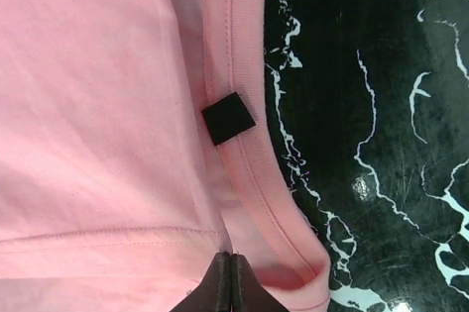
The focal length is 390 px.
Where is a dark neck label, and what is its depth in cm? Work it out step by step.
Location: (227, 119)
Edge pixels: (208, 128), (246, 107)
Span in the image = √((246 - 208)² + (128 - 107)²) = 43 px
True span ≈ 1.9 cm
Distance from the camera = focal length · true span / span in the image = 390 · 1.9 / 43 = 17.2 cm
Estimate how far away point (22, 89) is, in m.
0.165
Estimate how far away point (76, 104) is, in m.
0.163
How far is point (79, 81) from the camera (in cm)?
15.9
